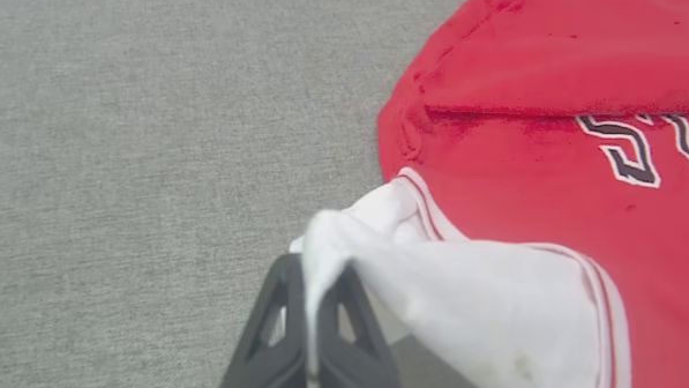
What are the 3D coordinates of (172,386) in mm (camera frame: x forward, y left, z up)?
(179, 56, -62)

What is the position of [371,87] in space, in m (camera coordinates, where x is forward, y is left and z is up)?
(0.278, -0.013, 0.052)

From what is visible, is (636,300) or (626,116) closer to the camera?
(636,300)

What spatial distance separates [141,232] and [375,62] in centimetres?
14.7

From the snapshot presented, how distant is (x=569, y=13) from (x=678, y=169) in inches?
4.52

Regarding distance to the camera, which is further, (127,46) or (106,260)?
(127,46)

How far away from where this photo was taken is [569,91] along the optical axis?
0.267 meters

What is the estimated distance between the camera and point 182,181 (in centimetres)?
23.2

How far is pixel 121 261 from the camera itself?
0.206 meters

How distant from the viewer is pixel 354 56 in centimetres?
29.5

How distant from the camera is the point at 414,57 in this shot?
296 millimetres

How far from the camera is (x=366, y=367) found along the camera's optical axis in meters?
0.075

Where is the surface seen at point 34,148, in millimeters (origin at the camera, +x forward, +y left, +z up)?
(239, 131, 19)

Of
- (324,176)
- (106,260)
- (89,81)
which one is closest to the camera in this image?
(106,260)

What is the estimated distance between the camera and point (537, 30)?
30.9 cm

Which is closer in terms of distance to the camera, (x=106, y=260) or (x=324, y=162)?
(x=106, y=260)

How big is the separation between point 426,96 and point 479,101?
0.024 meters

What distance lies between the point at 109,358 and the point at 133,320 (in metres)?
0.015

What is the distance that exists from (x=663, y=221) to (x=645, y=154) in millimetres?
37

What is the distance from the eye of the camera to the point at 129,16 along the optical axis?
313 mm

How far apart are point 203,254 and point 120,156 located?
64mm

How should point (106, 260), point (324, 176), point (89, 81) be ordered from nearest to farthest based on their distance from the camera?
point (106, 260)
point (324, 176)
point (89, 81)

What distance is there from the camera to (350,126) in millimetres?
260
